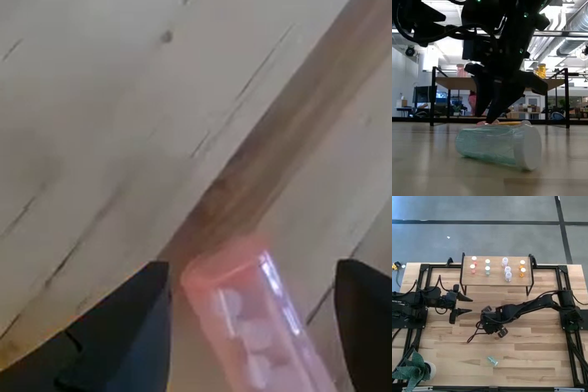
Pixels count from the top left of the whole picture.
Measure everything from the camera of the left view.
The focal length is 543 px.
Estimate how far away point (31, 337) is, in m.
0.121
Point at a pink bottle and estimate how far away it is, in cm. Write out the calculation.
Location: (264, 355)
Edges: (233, 391), (317, 355)
Size in the image = sqrt((317 - 233)**2 + (391 - 355)**2) = 91 px
Actual size ~ 2.3 cm
Distance from the camera = focal length * actual size / size in the image = 543 * 2.3 / 91 = 13.7 cm
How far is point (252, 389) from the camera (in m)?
0.130
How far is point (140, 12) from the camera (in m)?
0.122
